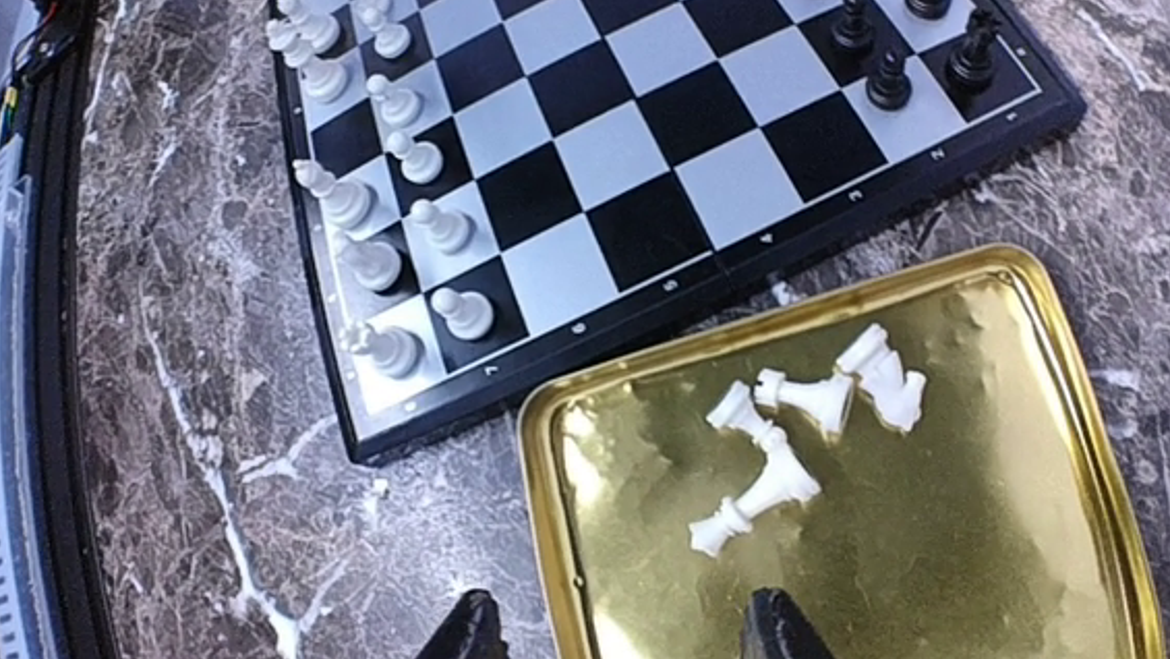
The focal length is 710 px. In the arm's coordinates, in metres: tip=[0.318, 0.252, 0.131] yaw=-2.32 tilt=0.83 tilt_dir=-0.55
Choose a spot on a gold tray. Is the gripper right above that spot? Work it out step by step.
Gold tray: pixel (963, 562)
Going straight down, the gripper lands at: (707, 567)
Gap right in the picture ≈ 0.078 m
Gap up in the picture ≈ -0.004 m
Picture right, in the arm's axes = (cos(yaw), sin(yaw)) = (cos(-2.32), sin(-2.32)) = (-0.681, -0.732)
Picture up, in the arm's axes = (-sin(yaw), cos(yaw)) = (0.732, -0.681)
Move = gap right · picture right + gap up · picture up = 0.078 · (-0.681, -0.732) + (-0.004) · (0.732, -0.681) = (-0.056, -0.054) m
New position = tip + move = (0.318, 0.252) + (-0.056, -0.054) = (0.262, 0.198) m
Length of the move = √((-0.056)² + (-0.054)²) = 0.078 m
Lined up (within 0.02 m)? 0.078 ≥ 0.02, so no
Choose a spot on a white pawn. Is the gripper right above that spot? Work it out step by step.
White pawn: pixel (466, 311)
Going straight down, the gripper lands at: (707, 567)
Gap right in the picture ≈ -0.071 m
Gap up in the picture ≈ 0.080 m
Picture right, in the arm's axes = (cos(yaw), sin(yaw)) = (cos(-2.32), sin(-2.32)) = (-0.681, -0.732)
Picture up, in the arm's axes = (-sin(yaw), cos(yaw)) = (0.732, -0.681)
Move = gap right · picture right + gap up · picture up = -0.071 · (-0.681, -0.732) + 0.080 · (0.732, -0.681) = (0.107, -0.003) m
New position = tip + move = (0.318, 0.252) + (0.107, -0.003) = (0.425, 0.249) m
Length of the move = √(0.107² + (-0.003)²) = 0.107 m
Lined up (within 0.02 m)? 0.107 ≥ 0.02, so no
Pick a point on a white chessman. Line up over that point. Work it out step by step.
White chessman: pixel (342, 197)
Going straight down, the gripper lands at: (707, 567)
Gap right in the picture ≈ -0.128 m
Gap up in the picture ≈ 0.127 m
Picture right, in the arm's axes = (cos(yaw), sin(yaw)) = (cos(-2.32), sin(-2.32)) = (-0.681, -0.732)
Picture up, in the arm's axes = (-sin(yaw), cos(yaw)) = (0.732, -0.681)
Move = gap right · picture right + gap up · picture up = -0.128 · (-0.681, -0.732) + 0.127 · (0.732, -0.681) = (0.180, 0.007) m
New position = tip + move = (0.318, 0.252) + (0.180, 0.007) = (0.498, 0.259) m
Length of the move = √(0.180² + 0.007²) = 0.180 m
Lined up before moving (within 0.02 m)? 0.180 ≥ 0.02, so no
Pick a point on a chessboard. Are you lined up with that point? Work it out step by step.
Chessboard: pixel (674, 75)
Going straight down, the gripper lands at: (707, 567)
Gap right in the picture ≈ -0.003 m
Gap up in the picture ≈ 0.164 m
Picture right, in the arm's axes = (cos(yaw), sin(yaw)) = (cos(-2.32), sin(-2.32)) = (-0.681, -0.732)
Picture up, in the arm's axes = (-sin(yaw), cos(yaw)) = (0.732, -0.681)
Move = gap right · picture right + gap up · picture up = -0.003 · (-0.681, -0.732) + 0.164 · (0.732, -0.681) = (0.122, -0.109) m
New position = tip + move = (0.318, 0.252) + (0.122, -0.109) = (0.440, 0.143) m
Length of the move = √(0.122² + (-0.109)²) = 0.164 m
Lined up (within 0.02 m)? 0.164 ≥ 0.02, so no
